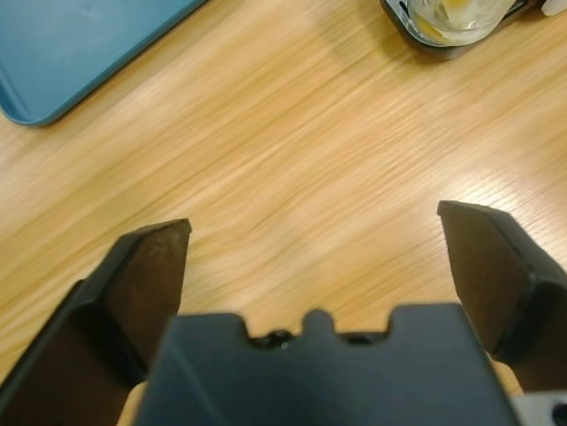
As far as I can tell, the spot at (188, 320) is 5.7 cm from the camera.
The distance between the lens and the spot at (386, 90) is 24.7 cm.
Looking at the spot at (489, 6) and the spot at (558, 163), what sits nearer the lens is the spot at (489, 6).
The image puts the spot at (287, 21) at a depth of 26.6 cm.
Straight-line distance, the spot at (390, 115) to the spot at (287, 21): 10.8 cm.
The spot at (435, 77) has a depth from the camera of 24.1 cm.
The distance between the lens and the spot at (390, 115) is 24.5 cm.
